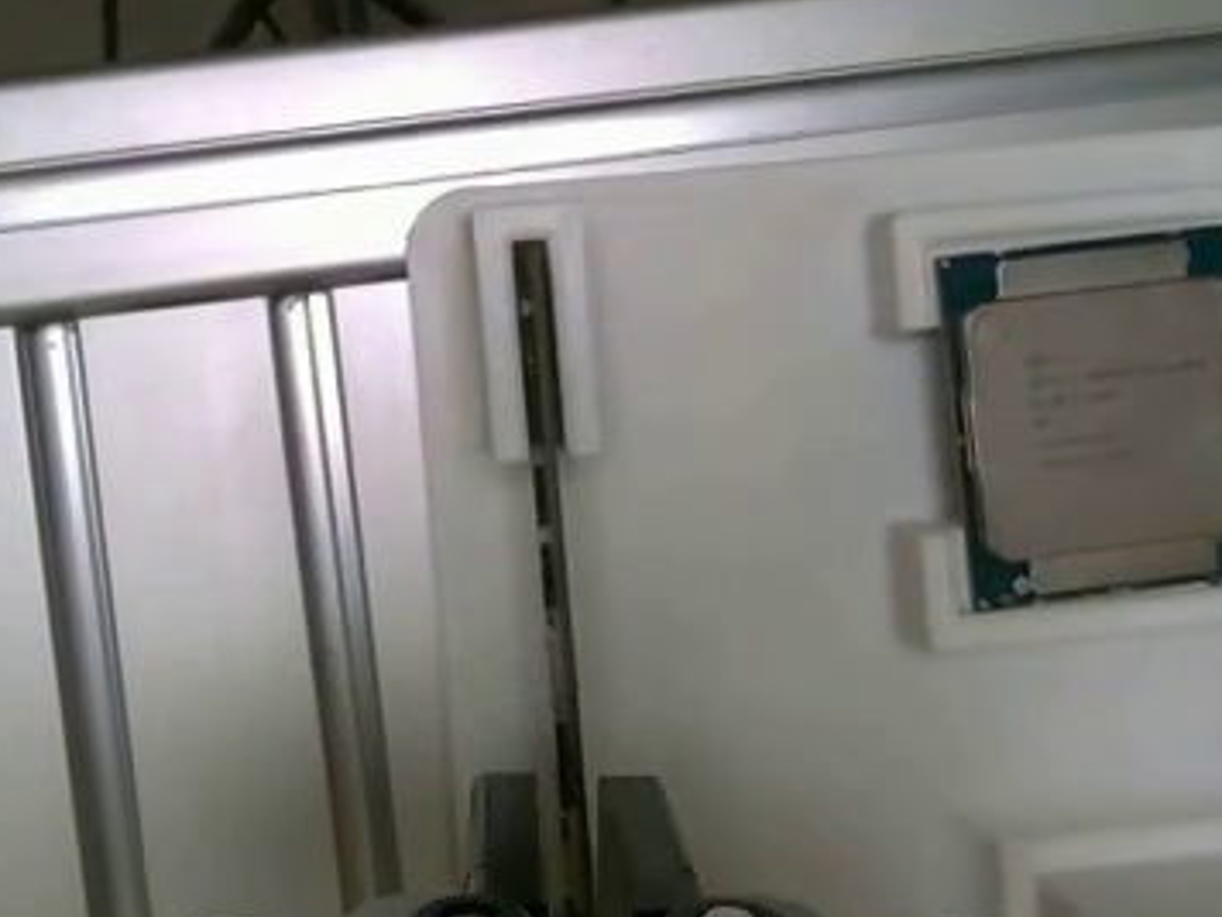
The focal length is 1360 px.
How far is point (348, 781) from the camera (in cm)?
21.5
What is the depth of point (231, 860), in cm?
21.5
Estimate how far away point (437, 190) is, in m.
0.214
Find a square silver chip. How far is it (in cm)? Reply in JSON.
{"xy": [1110, 413], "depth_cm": 19.5}
